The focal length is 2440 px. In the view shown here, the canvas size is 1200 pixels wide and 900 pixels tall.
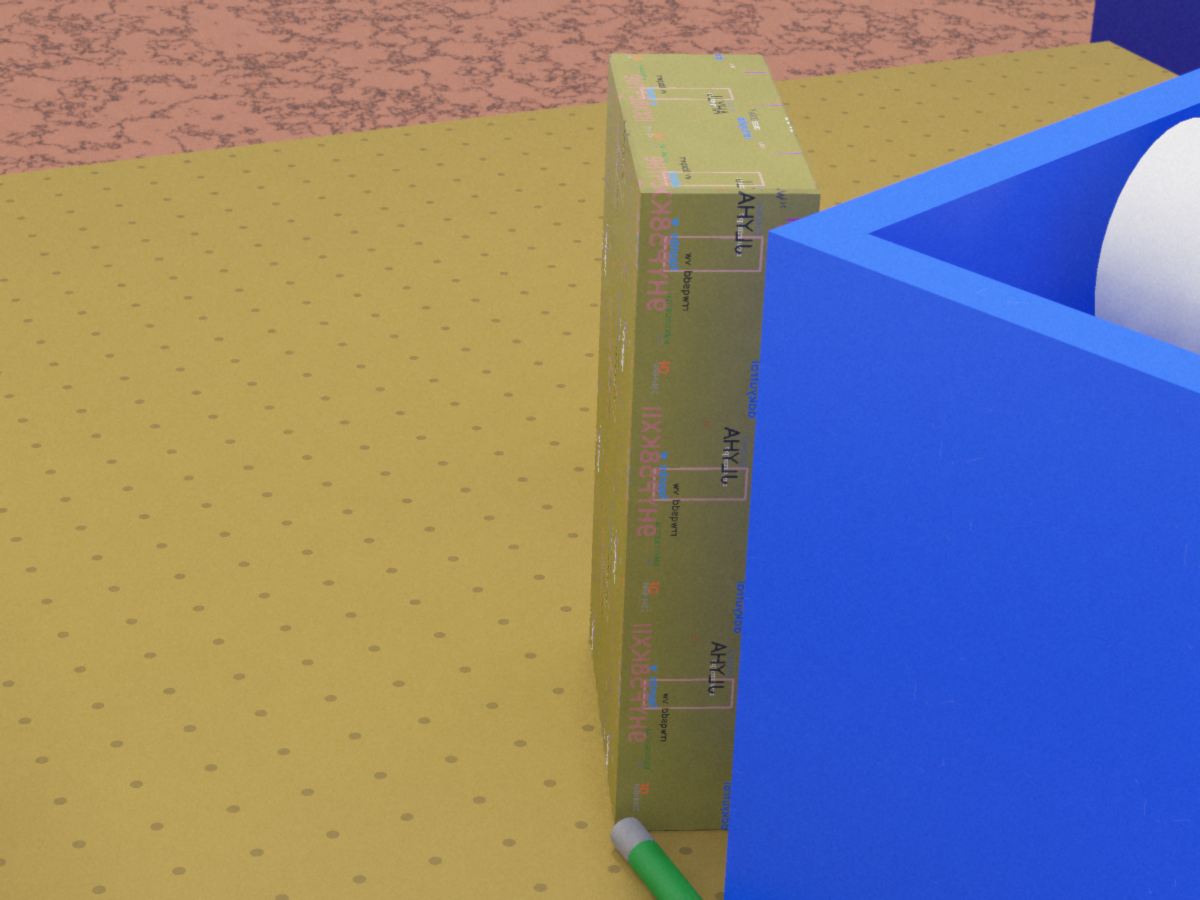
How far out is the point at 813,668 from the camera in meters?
0.506

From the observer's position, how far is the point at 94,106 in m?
3.671

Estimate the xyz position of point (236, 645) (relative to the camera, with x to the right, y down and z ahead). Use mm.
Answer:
(-98, 53, 657)

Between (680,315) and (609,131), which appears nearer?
(680,315)

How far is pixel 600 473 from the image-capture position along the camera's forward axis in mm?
626

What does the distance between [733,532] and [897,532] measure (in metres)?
0.079

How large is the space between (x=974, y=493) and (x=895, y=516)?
21 mm

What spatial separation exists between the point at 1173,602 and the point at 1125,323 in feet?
0.321

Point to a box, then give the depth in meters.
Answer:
(681, 415), 0.536 meters

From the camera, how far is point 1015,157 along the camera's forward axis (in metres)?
0.518

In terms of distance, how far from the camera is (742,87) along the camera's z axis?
1.880ft

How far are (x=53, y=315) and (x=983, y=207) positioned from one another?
1.426 ft

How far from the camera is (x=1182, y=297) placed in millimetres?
501

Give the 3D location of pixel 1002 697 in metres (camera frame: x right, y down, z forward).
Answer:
(0.078, 0.048, 0.471)

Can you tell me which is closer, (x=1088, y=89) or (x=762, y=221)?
(x=762, y=221)

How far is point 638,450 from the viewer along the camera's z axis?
54.0 cm

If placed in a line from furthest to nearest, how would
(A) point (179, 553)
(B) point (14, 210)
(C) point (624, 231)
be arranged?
(B) point (14, 210), (A) point (179, 553), (C) point (624, 231)

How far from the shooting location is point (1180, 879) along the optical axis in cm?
45.3
